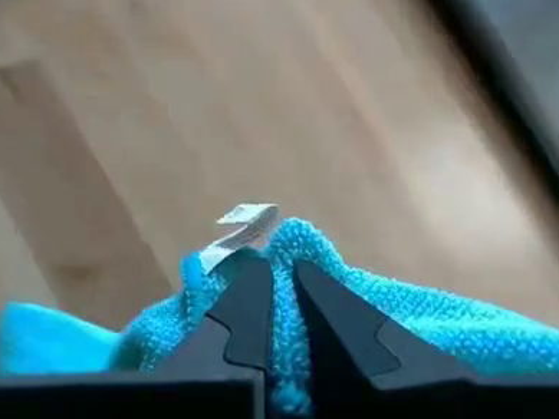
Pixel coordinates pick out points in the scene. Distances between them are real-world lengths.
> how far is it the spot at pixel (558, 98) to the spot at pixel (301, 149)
About 22.0cm.
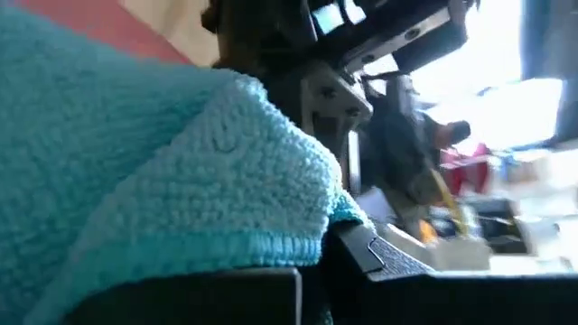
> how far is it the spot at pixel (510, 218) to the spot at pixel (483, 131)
About 119.6cm.
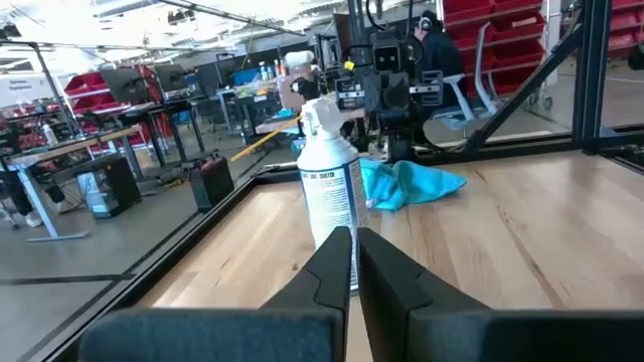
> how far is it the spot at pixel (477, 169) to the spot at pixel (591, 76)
About 27.0cm.
